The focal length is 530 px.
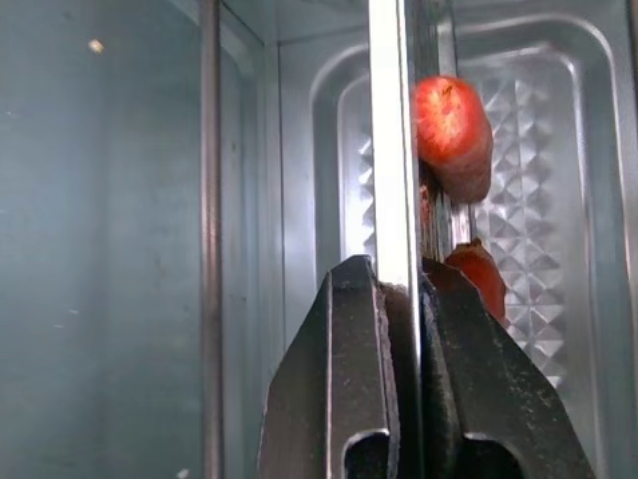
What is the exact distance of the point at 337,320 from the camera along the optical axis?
0.07 m

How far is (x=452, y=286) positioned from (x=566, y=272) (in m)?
0.21

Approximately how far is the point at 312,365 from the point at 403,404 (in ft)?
0.05

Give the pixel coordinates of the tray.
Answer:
[551,186]

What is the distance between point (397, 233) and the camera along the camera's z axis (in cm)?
7.7

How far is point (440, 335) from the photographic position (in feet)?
0.22

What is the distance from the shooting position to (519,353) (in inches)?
2.60

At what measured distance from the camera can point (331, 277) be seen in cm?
7.8

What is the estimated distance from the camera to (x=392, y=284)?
76 millimetres

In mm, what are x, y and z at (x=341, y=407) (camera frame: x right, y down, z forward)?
(3, 19, 60)

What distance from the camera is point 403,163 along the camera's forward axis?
0.263 ft

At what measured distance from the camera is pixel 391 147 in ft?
0.27

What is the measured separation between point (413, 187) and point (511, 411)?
3.4 centimetres

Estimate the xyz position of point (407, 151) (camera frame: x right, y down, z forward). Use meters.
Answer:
(0.013, -0.013, 0.081)

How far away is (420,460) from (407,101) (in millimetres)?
52
